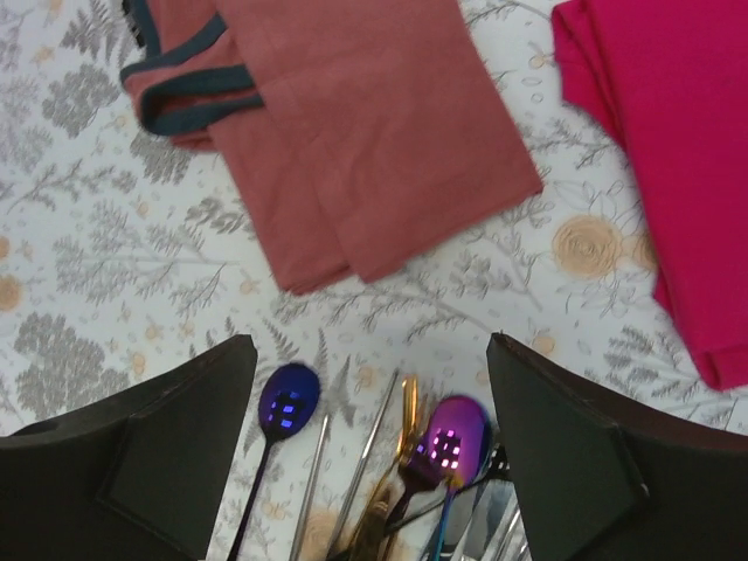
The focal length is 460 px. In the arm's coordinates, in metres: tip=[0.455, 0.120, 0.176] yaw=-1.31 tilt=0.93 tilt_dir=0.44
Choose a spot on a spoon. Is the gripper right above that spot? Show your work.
Spoon: pixel (289, 397)
Where the gripper would land: (427, 324)
Offset right in the image ≈ -0.091 m
Offset up in the image ≈ -0.051 m
Image right, in the arm's axes = (cos(yaw), sin(yaw)) = (cos(-1.31), sin(-1.31)) = (0.258, -0.966)
Image up, in the arm's axes = (-sin(yaw), cos(yaw)) = (0.966, 0.258)
Move = offset right · image right + offset up · image up = -0.091 · (0.258, -0.966) + (-0.051) · (0.966, 0.258) = (-0.073, 0.075) m
New position = tip + move = (0.455, 0.120) + (-0.073, 0.075) = (0.382, 0.195) m
Distance to move = √((-0.073)² + 0.075²) = 0.105 m
Lined up (within 0.02 m)? 0.105 ≥ 0.02, so no
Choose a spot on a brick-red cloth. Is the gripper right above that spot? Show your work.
Brick-red cloth: pixel (382, 146)
Where the gripper would land: (427, 324)
Offset right in the image ≈ -0.024 m
Offset up in the image ≈ 0.111 m
Image right, in the arm's axes = (cos(yaw), sin(yaw)) = (cos(-1.31), sin(-1.31)) = (0.258, -0.966)
Image up, in the arm's axes = (-sin(yaw), cos(yaw)) = (0.966, 0.258)
Move = offset right · image right + offset up · image up = -0.024 · (0.258, -0.966) + 0.111 · (0.966, 0.258) = (0.101, 0.052) m
New position = tip + move = (0.455, 0.120) + (0.101, 0.052) = (0.556, 0.172) m
Distance to move = √(0.101² + 0.052²) = 0.114 m
Lined up (within 0.02 m)? 0.114 ≥ 0.02, so no
